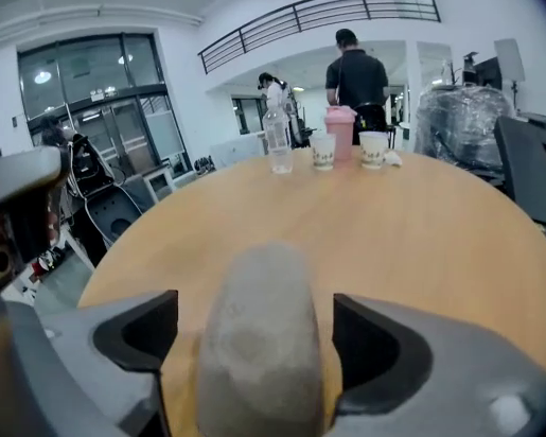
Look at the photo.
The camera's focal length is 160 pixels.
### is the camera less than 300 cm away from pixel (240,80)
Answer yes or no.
No.

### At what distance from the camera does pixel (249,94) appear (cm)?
Somewhere near 531.9 cm.

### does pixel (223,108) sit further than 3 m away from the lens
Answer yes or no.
Yes.

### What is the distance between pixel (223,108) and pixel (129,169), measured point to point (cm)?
Around 348.8 cm.

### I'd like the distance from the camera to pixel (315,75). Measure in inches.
Roughly 176.4 in from the viewpoint.

